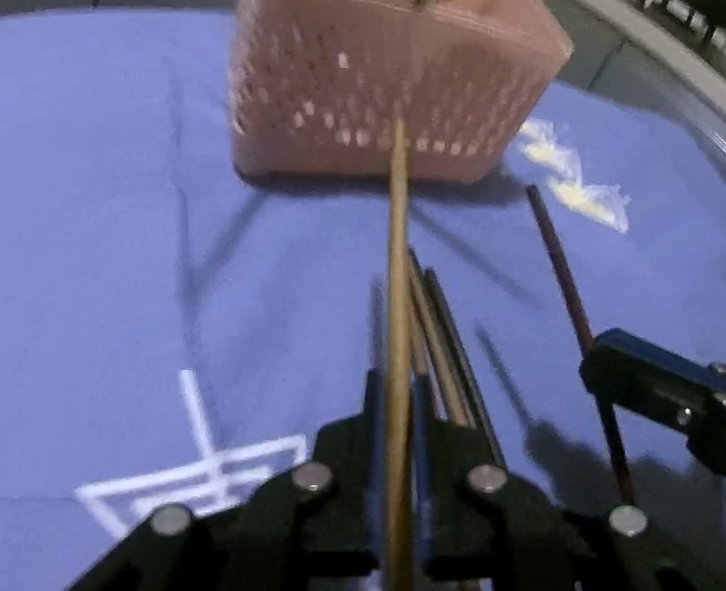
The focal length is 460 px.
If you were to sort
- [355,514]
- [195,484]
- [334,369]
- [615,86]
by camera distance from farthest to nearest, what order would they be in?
[615,86] → [334,369] → [195,484] → [355,514]

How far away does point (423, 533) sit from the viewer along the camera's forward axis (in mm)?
71

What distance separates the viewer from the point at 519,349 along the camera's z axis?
207mm

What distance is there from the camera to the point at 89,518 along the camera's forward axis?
116 mm

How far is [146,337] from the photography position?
0.156 metres

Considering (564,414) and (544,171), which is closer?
(564,414)

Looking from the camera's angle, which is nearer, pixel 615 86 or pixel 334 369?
pixel 334 369

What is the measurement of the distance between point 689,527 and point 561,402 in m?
0.112

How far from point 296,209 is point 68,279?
0.110 m

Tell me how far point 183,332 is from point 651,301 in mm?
282

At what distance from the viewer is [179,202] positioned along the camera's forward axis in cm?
19.5

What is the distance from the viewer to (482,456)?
0.286ft

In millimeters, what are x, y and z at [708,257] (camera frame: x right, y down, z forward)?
(325, -34, 340)

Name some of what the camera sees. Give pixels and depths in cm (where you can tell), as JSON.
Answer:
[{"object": "pink perforated basket", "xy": [389, 74], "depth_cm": 18.3}, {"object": "blue cloth", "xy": [19, 223], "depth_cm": 16.2}, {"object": "light wooden chopstick", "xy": [398, 258]}]

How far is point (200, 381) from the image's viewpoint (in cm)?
15.4

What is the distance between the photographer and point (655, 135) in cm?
48.0

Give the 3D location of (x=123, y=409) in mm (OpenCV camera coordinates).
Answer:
(-84, 40, 139)

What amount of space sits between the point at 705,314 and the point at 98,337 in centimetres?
39.1
